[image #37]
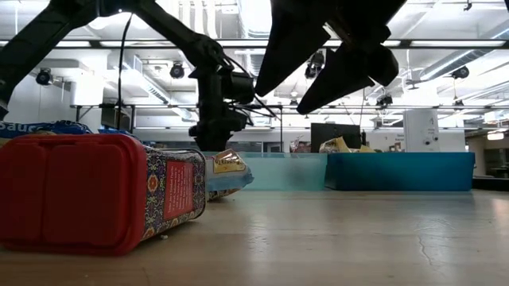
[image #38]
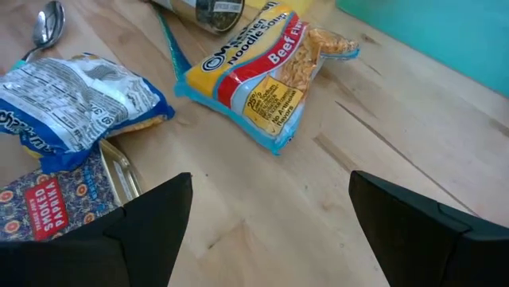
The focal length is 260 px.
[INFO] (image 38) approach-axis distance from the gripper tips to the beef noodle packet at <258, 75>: 108 millimeters
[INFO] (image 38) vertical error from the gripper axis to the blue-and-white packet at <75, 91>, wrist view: 22 millimeters up
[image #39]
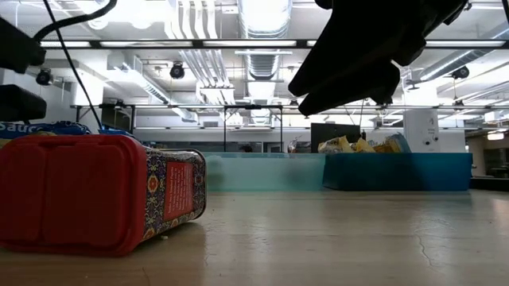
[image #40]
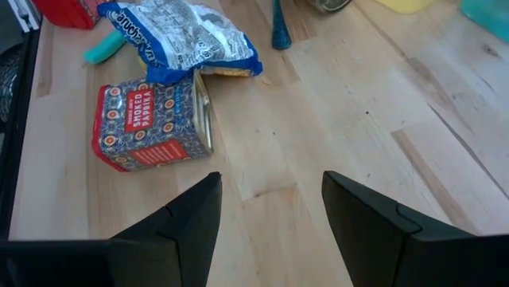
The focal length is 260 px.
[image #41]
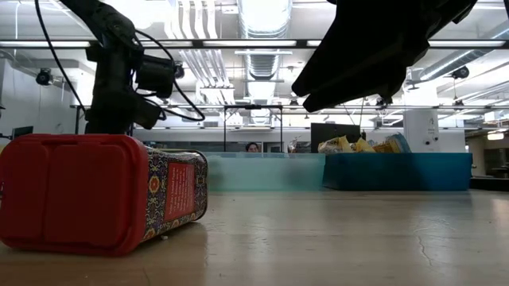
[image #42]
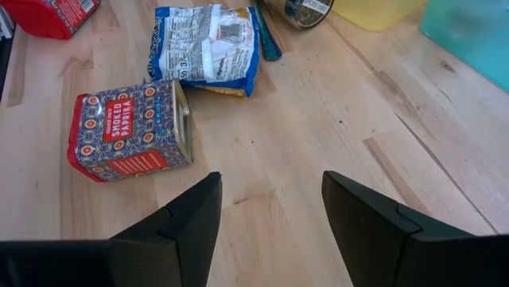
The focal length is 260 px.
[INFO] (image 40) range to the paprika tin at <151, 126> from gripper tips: 120 millimeters
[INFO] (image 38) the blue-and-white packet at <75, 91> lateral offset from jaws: 148 millimeters left
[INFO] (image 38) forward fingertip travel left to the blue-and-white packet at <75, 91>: 104 millimeters
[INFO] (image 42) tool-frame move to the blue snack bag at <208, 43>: 53 millimeters left, 56 millimeters up and 165 millimeters forward
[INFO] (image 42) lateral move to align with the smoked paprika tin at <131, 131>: 100 millimeters left
